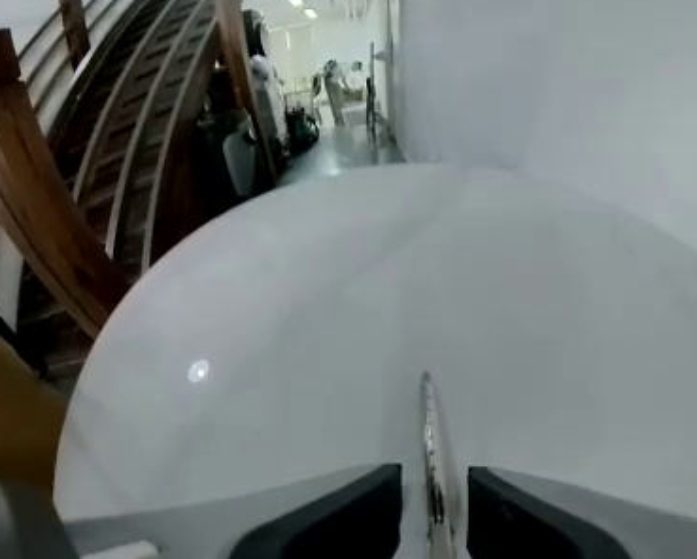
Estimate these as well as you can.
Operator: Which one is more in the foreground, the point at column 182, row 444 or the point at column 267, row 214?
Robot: the point at column 182, row 444
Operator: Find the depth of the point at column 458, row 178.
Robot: 33.3 centimeters
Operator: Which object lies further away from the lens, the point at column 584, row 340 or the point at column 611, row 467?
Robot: the point at column 584, row 340
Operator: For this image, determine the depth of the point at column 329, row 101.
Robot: 412.4 centimeters
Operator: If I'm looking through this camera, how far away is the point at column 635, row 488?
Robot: 6.2 centimeters
